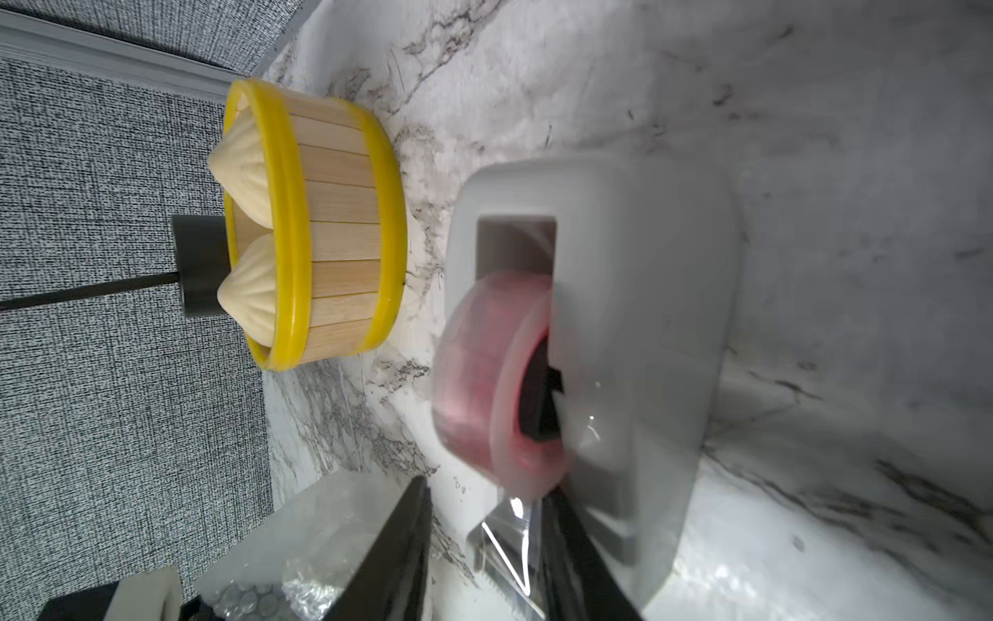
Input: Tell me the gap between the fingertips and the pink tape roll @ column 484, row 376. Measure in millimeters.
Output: 49 millimeters
